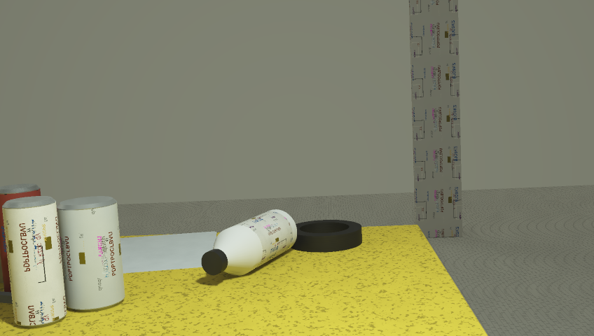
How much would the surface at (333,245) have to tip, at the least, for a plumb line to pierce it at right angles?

about 90 deg

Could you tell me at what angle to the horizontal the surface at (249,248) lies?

about 74 deg

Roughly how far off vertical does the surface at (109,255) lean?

about 0 deg

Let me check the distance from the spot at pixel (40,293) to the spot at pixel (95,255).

about 0.069 m

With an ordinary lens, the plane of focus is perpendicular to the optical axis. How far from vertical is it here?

about 7 deg

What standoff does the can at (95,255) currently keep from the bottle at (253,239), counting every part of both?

about 0.093 m

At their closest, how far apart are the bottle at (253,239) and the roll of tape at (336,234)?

about 0.010 m

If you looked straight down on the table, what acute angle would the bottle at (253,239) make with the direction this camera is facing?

about 25 deg

